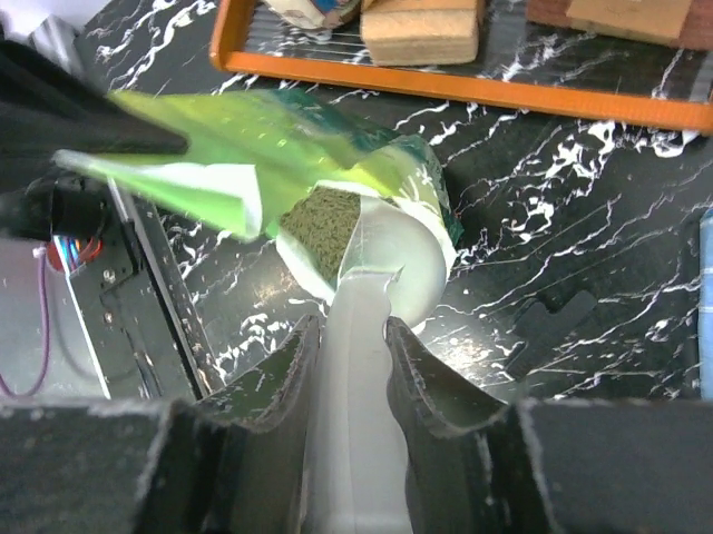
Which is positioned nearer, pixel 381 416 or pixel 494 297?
pixel 381 416

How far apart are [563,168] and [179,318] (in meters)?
0.448

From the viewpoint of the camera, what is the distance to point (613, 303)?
14.71 inches

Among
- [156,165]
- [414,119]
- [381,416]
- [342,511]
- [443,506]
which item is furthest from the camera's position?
[414,119]

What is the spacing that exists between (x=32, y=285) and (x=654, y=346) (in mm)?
744

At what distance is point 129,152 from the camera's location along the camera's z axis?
7.27 inches

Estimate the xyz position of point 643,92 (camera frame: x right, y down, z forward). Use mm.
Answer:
(244, -155, 372)

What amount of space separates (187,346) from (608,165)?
1.583 feet

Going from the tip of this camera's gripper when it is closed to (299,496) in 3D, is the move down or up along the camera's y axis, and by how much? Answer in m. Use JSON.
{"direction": "down", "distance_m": 0.027}

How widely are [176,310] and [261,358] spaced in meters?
0.129

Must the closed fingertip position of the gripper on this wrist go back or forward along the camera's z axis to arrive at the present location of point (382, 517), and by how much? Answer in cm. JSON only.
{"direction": "back", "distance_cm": 5.6}

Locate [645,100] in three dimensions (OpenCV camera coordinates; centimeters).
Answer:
(23.2, -14.0, 35.2)

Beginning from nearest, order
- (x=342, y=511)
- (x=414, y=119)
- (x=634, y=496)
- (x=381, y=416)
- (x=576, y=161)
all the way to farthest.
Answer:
1. (x=634, y=496)
2. (x=342, y=511)
3. (x=381, y=416)
4. (x=576, y=161)
5. (x=414, y=119)

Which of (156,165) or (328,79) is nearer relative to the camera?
(156,165)

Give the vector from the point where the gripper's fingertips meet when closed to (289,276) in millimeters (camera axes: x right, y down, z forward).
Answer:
(-76, -14, 326)

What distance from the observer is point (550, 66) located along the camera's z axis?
39.8 centimetres

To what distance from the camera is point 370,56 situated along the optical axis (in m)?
0.415

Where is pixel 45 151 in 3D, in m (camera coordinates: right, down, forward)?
(-0.121, -0.046, 0.166)

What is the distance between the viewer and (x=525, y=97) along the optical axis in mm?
382

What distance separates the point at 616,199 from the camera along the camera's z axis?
377 mm

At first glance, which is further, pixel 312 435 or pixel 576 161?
pixel 576 161

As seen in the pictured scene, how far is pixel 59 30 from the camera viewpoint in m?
0.607

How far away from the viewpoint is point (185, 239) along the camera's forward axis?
1.722 feet

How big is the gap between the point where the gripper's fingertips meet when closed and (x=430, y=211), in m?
0.092

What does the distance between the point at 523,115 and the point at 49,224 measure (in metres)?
0.505

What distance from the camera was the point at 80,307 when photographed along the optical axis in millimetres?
570

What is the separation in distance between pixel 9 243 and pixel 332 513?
28.81 inches
